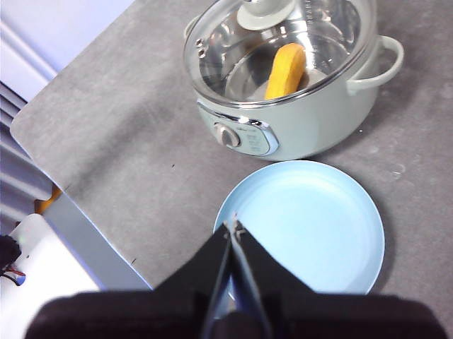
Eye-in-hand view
Q: Would rotating the camera to the right push the plate located at (308,213) further from the centre of view?
[a] yes
[b] no
A: [b]
Q: Suppose a fan blew on the plate located at (308,213) from the side that faces the centre of the picture. Which way would it get pushed, left or right?
[a] left
[b] right
A: [b]
